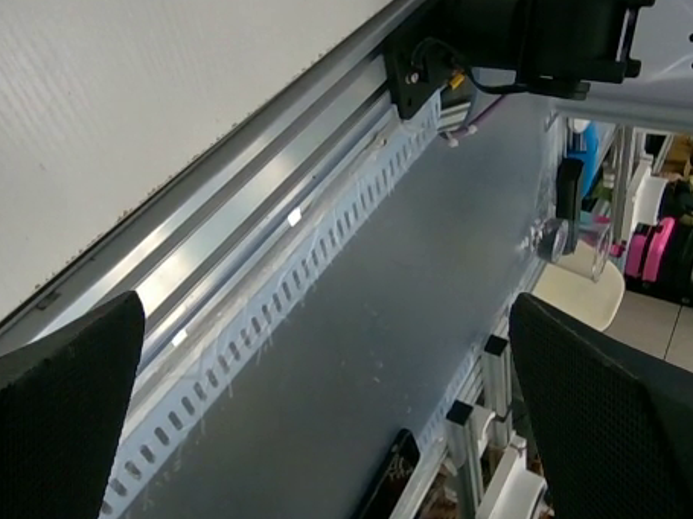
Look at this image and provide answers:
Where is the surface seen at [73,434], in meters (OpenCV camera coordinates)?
(-0.047, 0.030, 0.104)

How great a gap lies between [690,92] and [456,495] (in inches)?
24.95

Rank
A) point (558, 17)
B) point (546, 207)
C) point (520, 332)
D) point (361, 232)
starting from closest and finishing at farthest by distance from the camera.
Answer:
point (520, 332) < point (558, 17) < point (361, 232) < point (546, 207)

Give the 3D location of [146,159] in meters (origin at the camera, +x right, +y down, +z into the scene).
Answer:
(-0.096, -0.048, 0.282)

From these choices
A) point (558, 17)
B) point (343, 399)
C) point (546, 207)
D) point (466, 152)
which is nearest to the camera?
point (558, 17)

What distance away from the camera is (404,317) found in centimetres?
58.1

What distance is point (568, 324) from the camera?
11.4 centimetres

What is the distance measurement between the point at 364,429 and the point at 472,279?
0.24 metres

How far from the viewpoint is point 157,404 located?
0.33 m

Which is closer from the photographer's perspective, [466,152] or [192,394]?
[192,394]

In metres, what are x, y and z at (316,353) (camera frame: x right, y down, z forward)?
(-0.023, 0.072, 0.462)

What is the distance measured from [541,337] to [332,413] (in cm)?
40.6

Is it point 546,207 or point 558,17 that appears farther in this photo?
point 546,207

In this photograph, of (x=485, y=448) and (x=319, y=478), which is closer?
(x=319, y=478)

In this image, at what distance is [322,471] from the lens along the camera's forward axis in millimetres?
521

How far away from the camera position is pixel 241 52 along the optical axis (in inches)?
12.35

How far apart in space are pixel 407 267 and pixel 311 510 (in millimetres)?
228

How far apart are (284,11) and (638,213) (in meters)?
1.30

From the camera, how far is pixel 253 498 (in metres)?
0.44

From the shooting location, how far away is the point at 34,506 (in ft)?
0.30

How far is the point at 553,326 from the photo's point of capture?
0.12 m

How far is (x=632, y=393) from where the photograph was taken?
8.6cm

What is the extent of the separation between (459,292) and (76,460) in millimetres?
615
